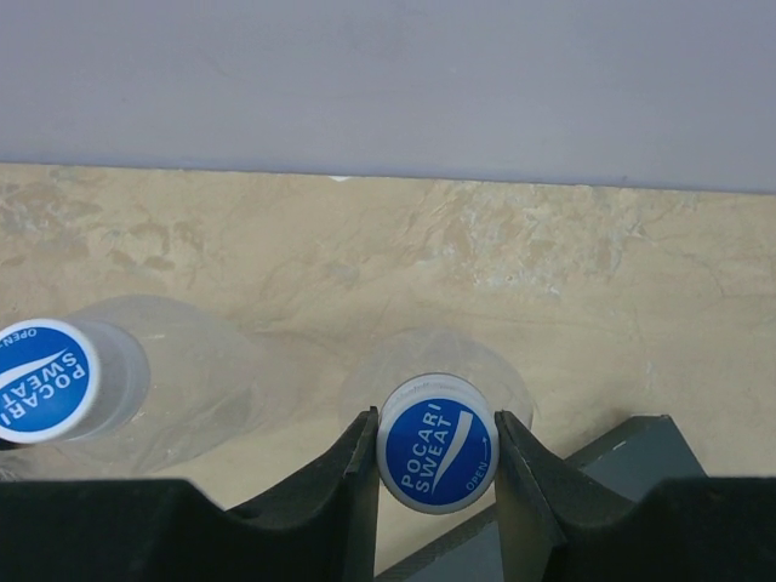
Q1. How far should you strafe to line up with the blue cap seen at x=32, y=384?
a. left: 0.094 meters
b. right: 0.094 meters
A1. a. left: 0.094 meters

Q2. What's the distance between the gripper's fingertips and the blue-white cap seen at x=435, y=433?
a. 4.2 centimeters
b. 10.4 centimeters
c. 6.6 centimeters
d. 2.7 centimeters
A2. d. 2.7 centimeters

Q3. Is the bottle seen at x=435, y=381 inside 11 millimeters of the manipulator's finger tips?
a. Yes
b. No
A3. b. No

